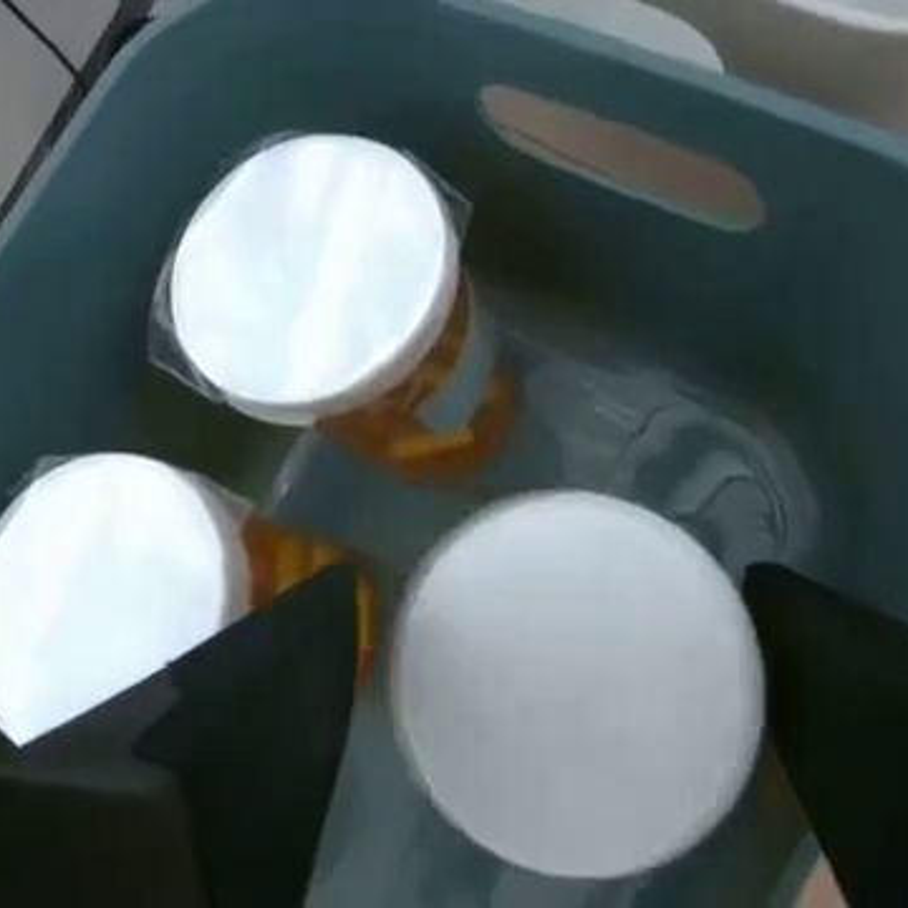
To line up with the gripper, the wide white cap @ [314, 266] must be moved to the right in this image.
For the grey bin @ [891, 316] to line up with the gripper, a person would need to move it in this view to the left.
